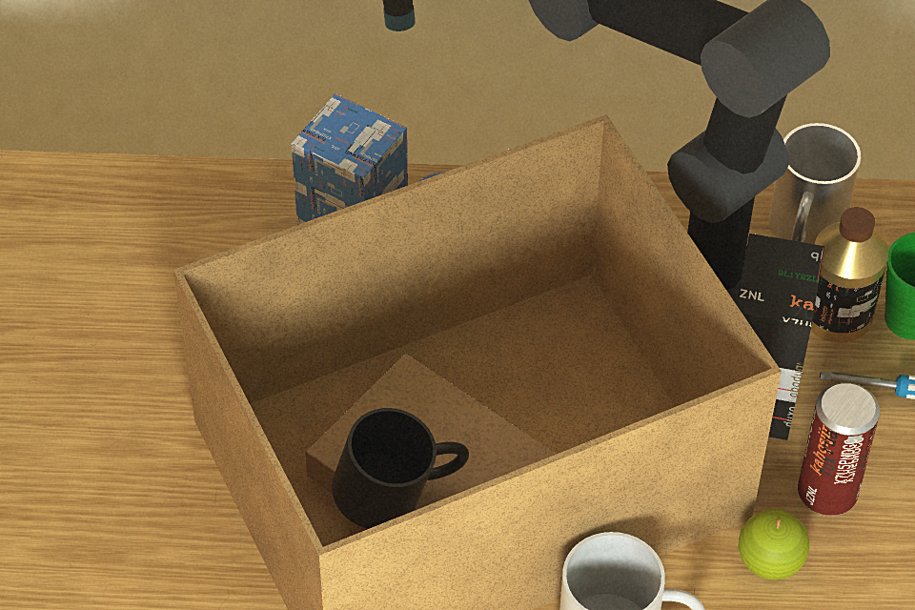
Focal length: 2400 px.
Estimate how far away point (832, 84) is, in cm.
266.1
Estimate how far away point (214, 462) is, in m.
2.113
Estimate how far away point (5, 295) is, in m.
2.222
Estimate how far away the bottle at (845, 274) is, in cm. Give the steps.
Physical span ≈ 5.5 cm
Opposite edges: (821, 273), (883, 276)
Span in the image = √((883 - 821)² + (276 - 273)²) = 62 px
Depth = focal length × physical span / span in the image = 2400 × 5.5 / 62 = 212.9 cm
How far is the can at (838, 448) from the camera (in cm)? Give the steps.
Physical span ≈ 5.1 cm
Opposite edges: (807, 441), (867, 456)
Span in the image = √((867 - 807)² + (456 - 441)²) = 62 px
Depth = focal length × physical span / span in the image = 2400 × 5.1 / 62 = 197.4 cm
